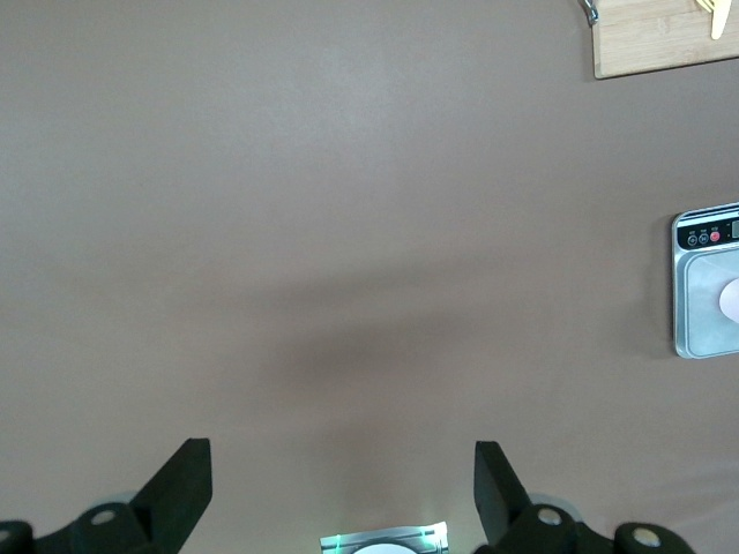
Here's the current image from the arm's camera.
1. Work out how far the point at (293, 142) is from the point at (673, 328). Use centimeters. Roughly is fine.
approx. 56 cm
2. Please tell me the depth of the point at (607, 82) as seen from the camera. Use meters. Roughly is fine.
approx. 0.54 m
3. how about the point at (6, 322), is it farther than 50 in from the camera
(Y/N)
N
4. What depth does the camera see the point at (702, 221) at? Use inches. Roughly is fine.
approx. 22 in
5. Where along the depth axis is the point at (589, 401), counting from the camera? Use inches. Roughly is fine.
approx. 25 in
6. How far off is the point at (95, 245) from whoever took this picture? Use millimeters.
approx. 562 mm
